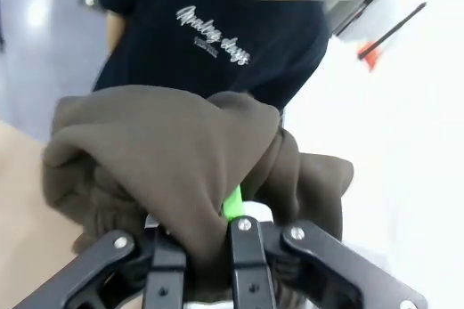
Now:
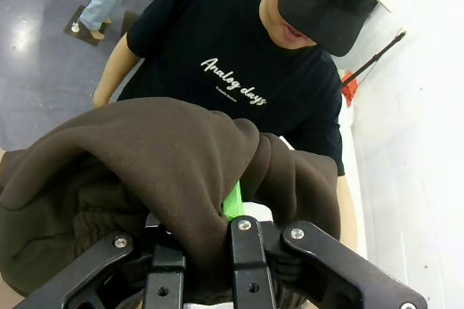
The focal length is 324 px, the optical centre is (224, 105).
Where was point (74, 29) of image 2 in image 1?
[87, 0]
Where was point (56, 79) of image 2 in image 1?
[70, 51]
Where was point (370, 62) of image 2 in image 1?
[390, 32]
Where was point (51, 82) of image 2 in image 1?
[64, 54]
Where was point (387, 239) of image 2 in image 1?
[406, 215]
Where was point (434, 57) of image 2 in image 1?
[456, 28]
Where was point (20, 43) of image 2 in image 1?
[32, 17]
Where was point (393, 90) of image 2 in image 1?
[414, 61]
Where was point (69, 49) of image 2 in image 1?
[81, 20]
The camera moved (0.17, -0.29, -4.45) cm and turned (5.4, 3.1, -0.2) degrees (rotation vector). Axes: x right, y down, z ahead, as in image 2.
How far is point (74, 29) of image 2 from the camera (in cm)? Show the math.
In image 1: (87, 0)
Lens distortion: too large to triangulate
Depth ≈ 217.9 cm
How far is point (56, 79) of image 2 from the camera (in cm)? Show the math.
In image 1: (70, 51)
Lens distortion: too large to triangulate
Depth ≈ 187.5 cm
